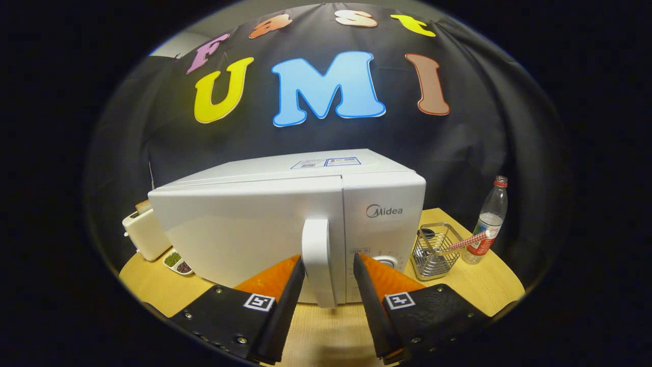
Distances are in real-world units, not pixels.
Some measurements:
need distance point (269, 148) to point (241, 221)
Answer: 414 mm.
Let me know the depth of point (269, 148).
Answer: 485 mm.
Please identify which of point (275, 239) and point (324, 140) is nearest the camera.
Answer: Point (275, 239).
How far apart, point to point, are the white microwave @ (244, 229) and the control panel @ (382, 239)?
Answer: 125 mm.
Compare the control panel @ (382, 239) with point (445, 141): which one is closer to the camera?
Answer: The control panel @ (382, 239).
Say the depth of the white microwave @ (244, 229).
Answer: 136 mm.
